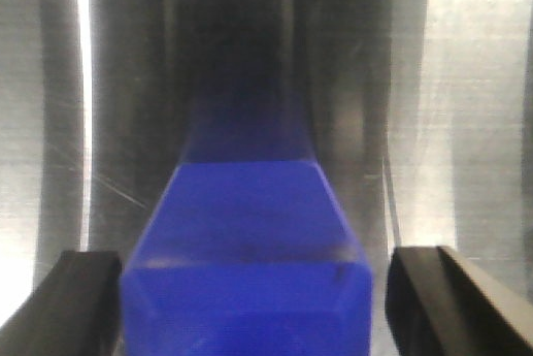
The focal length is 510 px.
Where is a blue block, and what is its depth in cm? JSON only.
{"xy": [246, 280], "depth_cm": 9.1}
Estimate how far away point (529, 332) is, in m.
0.075
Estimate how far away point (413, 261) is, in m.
0.103
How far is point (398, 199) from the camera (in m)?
0.163
